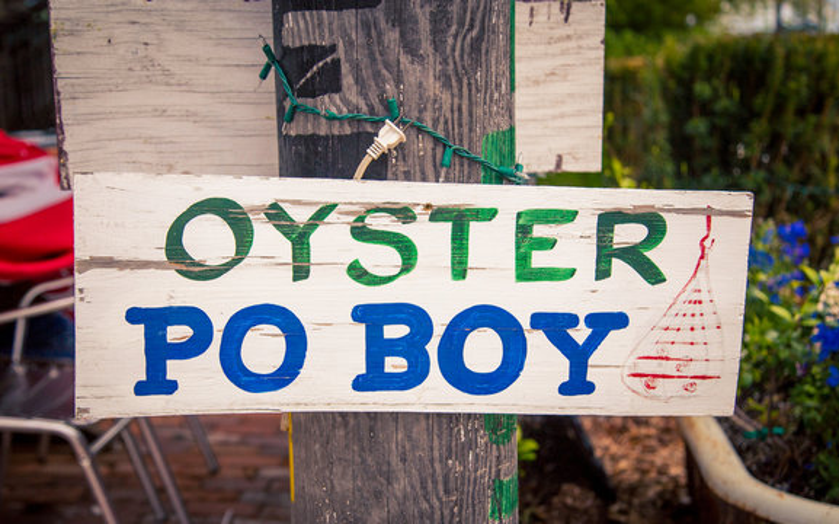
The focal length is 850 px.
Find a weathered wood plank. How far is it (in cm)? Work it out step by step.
Position in the image: (332, 290)
Edges: (82, 284), (739, 302)
Apparent size = √((739 − 82)² + (302 − 284)²) = 657 px
Actual size ≈ 56.0 cm
Depth = focal length × actual size ÷ apparent size = 850 × 56.0 ÷ 657 = 72.5 cm
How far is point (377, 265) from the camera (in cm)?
71.6
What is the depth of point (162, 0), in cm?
78.0
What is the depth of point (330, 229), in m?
0.712
